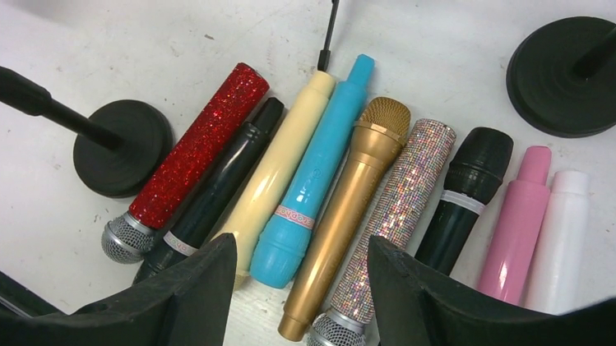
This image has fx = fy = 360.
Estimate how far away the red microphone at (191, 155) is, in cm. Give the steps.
Actual span ≈ 22.7 cm
Opposite edges: (111, 258), (256, 73)
Span in the image = √((256 − 111)² + (258 − 73)²) = 235 px
Depth = focal length × actual span / span in the image = 360 × 22.7 / 235 = 34.8 cm
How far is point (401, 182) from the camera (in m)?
0.307
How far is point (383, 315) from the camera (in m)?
0.118
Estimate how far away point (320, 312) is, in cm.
33.3
